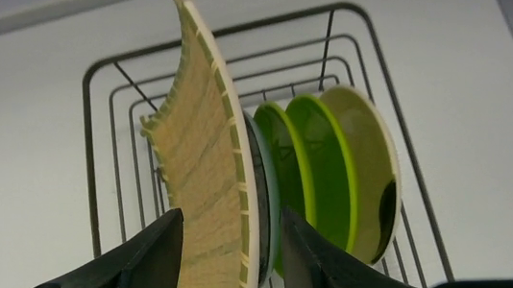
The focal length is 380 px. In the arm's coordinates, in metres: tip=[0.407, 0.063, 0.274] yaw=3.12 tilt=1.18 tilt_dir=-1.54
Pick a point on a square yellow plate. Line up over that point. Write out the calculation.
Square yellow plate: pixel (209, 174)
Where the gripper would land: (242, 226)
Error right in the image ≈ -0.033 m
Error up in the image ≈ 0.045 m
Image right, in the arm's axes = (cos(yaw), sin(yaw)) = (cos(3.12), sin(3.12)) = (-1.000, 0.022)
Image up, in the arm's axes = (-sin(yaw), cos(yaw)) = (-0.022, -1.000)
Move = error right * image right + error up * image up = -0.033 * (-1.000, 0.022) + 0.045 * (-0.022, -1.000) = (0.032, -0.046) m
Goal = tip + move = (0.407, 0.063) + (0.032, -0.046) = (0.439, 0.017) m
Distance to move = sqrt(0.032^2 + (-0.046)^2) = 0.056 m
Already lined up (within 0.02 m)? 0.056 >= 0.02, so no
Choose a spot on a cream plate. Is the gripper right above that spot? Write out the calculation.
Cream plate: pixel (369, 159)
Where the gripper would land: (242, 226)
Error right in the image ≈ 0.074 m
Error up in the image ≈ 0.053 m
Image right, in the arm's axes = (cos(yaw), sin(yaw)) = (cos(3.12), sin(3.12)) = (-1.000, 0.022)
Image up, in the arm's axes = (-sin(yaw), cos(yaw)) = (-0.022, -1.000)
Move = error right * image right + error up * image up = 0.074 * (-1.000, 0.022) + 0.053 * (-0.022, -1.000) = (-0.075, -0.051) m
Goal = tip + move = (0.407, 0.063) + (-0.075, -0.051) = (0.332, 0.012) m
Distance to move = sqrt((-0.075)^2 + (-0.051)^2) = 0.091 m
Lined up (within 0.02 m)? 0.091 >= 0.02, so no
